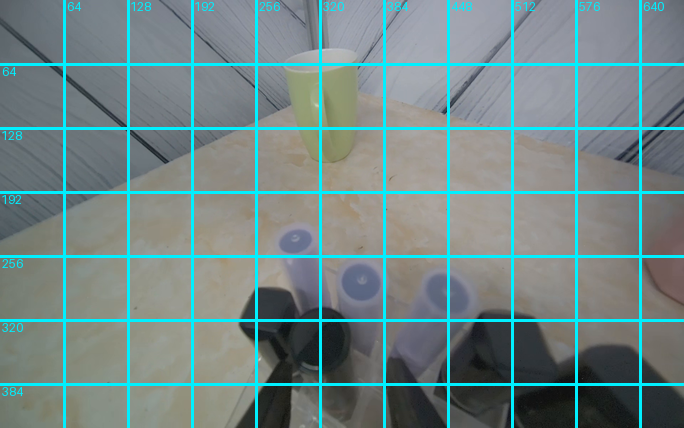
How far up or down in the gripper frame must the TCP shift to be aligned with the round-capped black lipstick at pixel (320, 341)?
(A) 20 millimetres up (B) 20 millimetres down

(A) 20 millimetres up

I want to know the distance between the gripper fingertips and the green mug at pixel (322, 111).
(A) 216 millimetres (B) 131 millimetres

(A) 216 millimetres

